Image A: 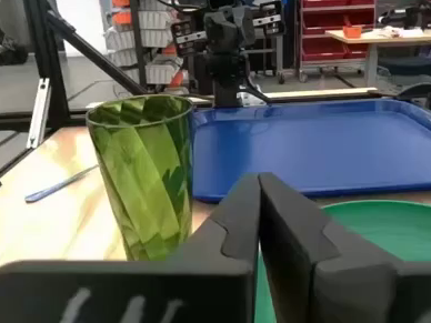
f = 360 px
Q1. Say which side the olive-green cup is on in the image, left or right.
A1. Left.

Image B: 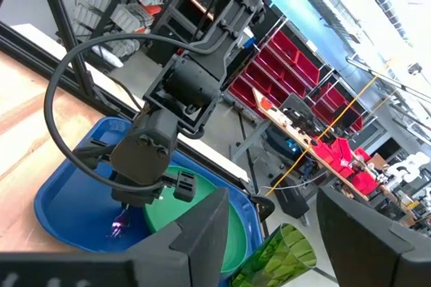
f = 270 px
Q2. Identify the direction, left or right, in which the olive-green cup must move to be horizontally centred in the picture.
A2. Left.

